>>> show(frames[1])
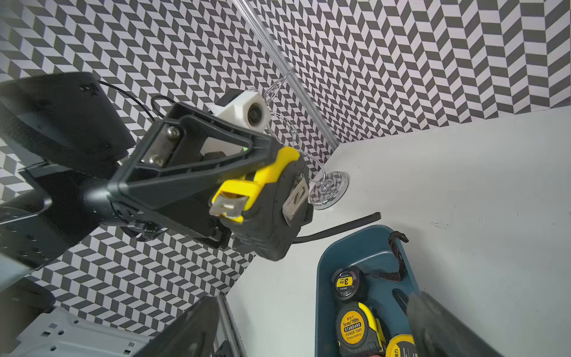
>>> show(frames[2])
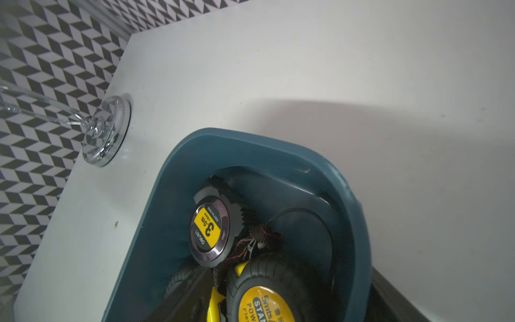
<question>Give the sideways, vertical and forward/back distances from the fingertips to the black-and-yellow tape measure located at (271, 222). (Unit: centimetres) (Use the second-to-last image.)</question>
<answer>2cm left; 2cm up; 3cm forward</answer>
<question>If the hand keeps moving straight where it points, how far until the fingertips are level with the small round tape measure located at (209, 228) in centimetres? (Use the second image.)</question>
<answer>4cm</answer>
